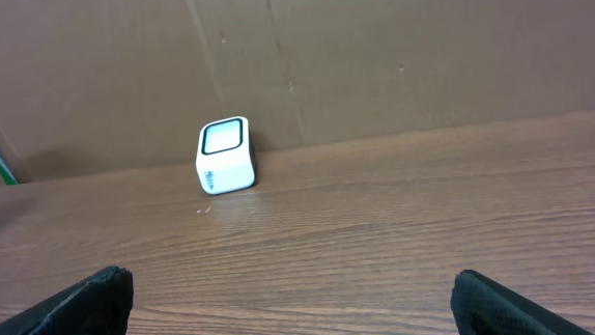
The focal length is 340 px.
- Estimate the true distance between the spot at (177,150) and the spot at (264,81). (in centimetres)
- The actual distance between the spot at (177,150) and the spot at (264,81) is close to 26.3 cm.
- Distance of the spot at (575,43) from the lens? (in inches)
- In this image, the depth of the spot at (575,43) is roughly 19.1 in.
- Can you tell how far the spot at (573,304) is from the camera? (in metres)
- The range from the camera to the spot at (573,304) is 0.258 m.
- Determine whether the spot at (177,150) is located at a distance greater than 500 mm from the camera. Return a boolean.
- True
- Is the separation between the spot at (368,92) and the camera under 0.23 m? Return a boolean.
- False
